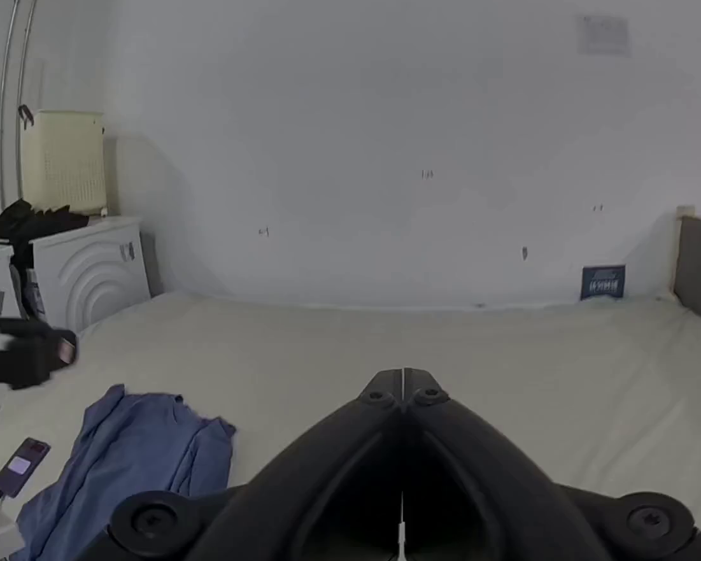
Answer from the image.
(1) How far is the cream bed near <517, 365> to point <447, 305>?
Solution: 51.3 cm
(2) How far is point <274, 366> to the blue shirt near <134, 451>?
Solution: 41.0 cm
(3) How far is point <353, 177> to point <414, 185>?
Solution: 22.1 cm
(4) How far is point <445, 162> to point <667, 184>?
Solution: 84.9 cm
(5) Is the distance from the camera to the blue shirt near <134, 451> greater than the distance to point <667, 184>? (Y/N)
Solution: N
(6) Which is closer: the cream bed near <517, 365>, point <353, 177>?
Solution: the cream bed near <517, 365>
